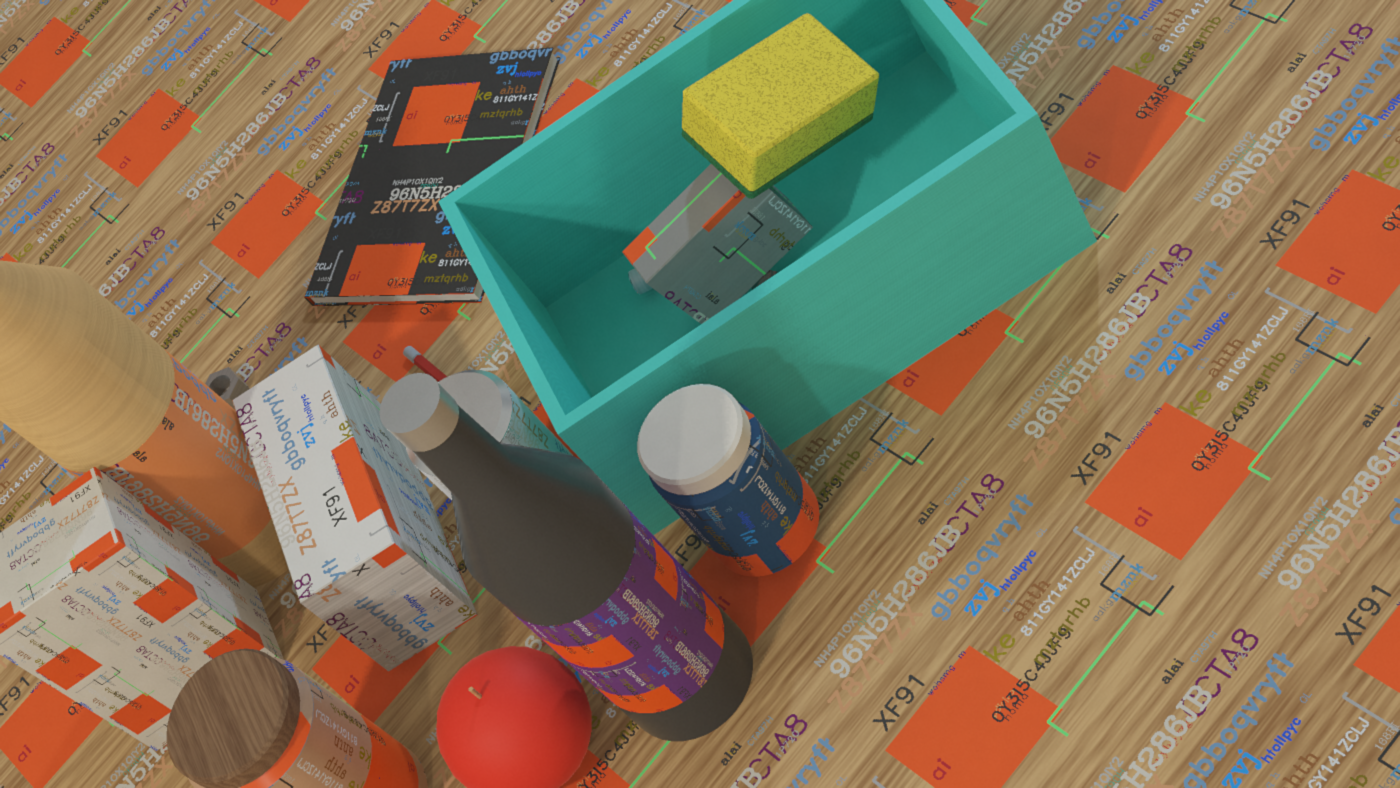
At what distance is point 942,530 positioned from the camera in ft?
3.783

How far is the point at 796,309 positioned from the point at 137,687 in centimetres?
44.7

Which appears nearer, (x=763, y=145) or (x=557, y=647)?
(x=557, y=647)

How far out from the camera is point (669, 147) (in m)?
1.295

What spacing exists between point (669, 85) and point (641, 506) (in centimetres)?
25.0

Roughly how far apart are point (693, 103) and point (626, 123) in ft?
0.309

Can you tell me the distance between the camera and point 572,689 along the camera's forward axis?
114.0 centimetres

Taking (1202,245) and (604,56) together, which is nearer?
(1202,245)

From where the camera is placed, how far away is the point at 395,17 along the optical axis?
1.554 meters

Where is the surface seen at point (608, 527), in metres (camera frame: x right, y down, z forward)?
(-0.043, 0.063, 1.018)

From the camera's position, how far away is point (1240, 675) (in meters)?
1.044

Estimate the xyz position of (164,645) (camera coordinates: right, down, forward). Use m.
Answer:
(-0.307, 0.144, 1.236)

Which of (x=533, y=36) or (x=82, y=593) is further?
(x=533, y=36)

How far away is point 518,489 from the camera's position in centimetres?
98.4

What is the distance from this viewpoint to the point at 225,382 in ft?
4.680

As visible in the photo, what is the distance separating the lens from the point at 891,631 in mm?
1135

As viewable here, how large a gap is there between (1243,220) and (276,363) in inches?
24.84
